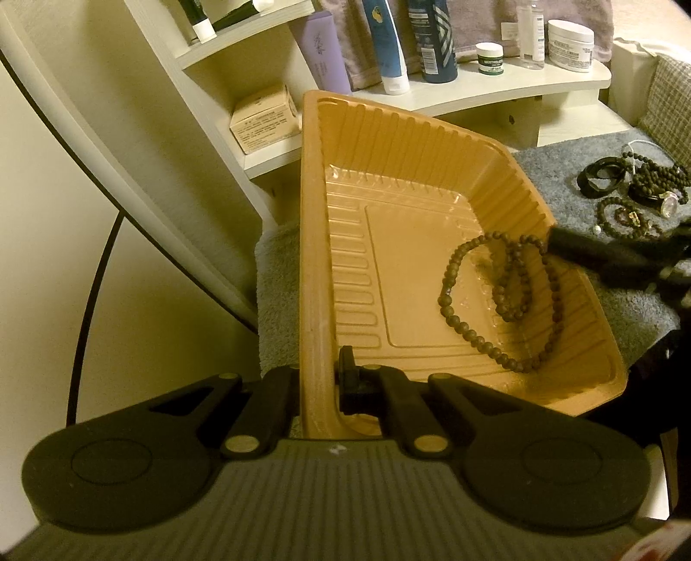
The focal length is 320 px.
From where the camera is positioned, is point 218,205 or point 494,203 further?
point 218,205

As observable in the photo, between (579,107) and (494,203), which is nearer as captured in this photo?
(494,203)

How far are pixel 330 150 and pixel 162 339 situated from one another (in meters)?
0.301

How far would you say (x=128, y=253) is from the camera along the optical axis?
33.4cm

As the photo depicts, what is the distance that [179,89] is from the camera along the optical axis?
0.210 m

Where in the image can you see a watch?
(635, 190)

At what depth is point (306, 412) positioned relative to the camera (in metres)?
0.101

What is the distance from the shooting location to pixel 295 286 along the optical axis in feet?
1.032

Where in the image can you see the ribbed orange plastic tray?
[315, 242]

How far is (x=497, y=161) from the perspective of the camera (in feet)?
0.913

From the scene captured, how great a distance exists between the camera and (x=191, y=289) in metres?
0.455

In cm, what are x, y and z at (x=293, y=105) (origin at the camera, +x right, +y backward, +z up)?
(-4.5, -29.7, 17.6)

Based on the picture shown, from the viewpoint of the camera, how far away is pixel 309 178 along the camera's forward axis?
0.171 m

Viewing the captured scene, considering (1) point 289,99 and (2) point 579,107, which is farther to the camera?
(2) point 579,107

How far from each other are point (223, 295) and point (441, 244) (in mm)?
391

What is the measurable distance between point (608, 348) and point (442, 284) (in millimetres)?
134

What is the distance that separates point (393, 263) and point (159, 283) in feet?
1.041

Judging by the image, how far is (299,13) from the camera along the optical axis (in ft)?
0.597

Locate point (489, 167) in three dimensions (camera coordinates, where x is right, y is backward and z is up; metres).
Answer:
(0.155, -0.286, 0.110)

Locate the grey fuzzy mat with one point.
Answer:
[622, 302]
